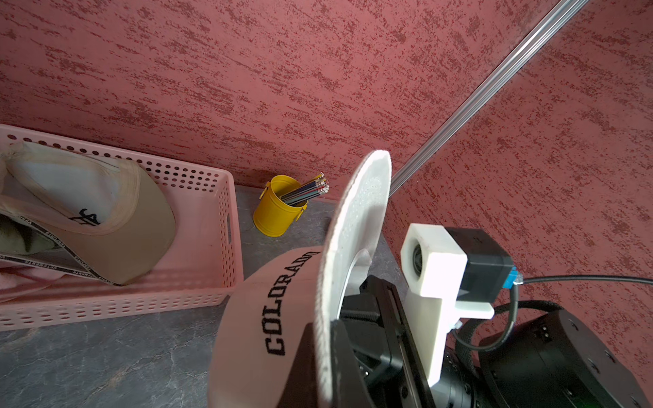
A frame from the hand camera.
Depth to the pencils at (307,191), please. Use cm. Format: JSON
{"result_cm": 51.9}

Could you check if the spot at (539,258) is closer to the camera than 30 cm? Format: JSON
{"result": false}

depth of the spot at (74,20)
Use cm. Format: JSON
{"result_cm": 31.3}

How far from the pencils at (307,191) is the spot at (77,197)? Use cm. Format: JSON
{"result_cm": 38.3}

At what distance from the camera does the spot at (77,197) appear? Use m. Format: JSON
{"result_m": 0.356}

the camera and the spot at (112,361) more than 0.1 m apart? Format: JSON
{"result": true}

